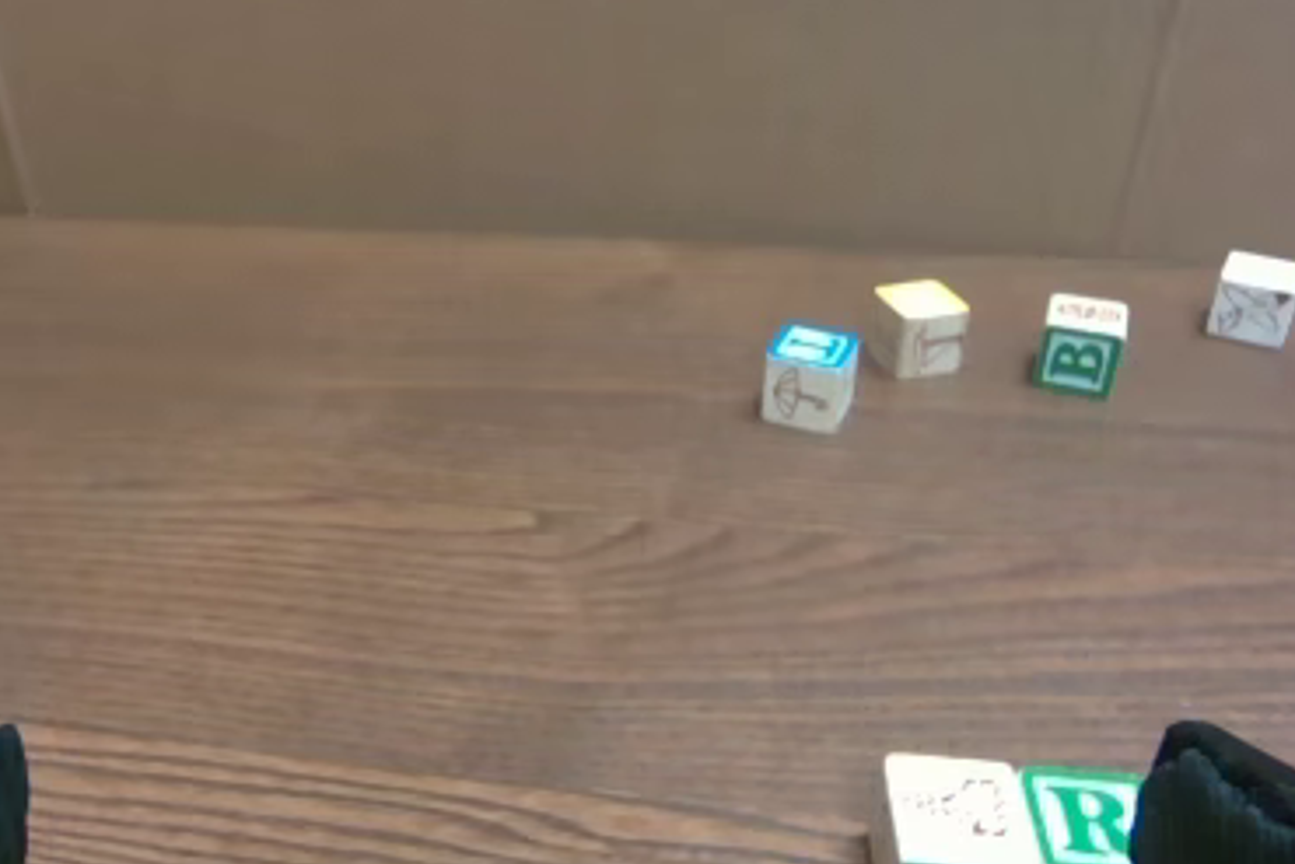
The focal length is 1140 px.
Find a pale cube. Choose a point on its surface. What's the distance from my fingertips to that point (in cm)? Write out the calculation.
Where the fingertips would meet: at (521, 788), depth ~ 9.5 cm
Pale cube: at (1265, 281), depth ~ 47.9 cm
Forward = object depth - fingertip depth = 47.9 - 9.5 = 38.4 cm
Right of the fingertips ~ 31.2 cm
Down from the fingertips ~ -7.8 cm
Total distance = sqrt(forward**2 + right**2 + down**2) = sqrt(38.4**2 + 31.2**2 + (-7.8)**2) = 50.1 cm
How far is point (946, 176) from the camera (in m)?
0.58
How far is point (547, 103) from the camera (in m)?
0.60
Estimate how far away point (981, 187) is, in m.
0.58
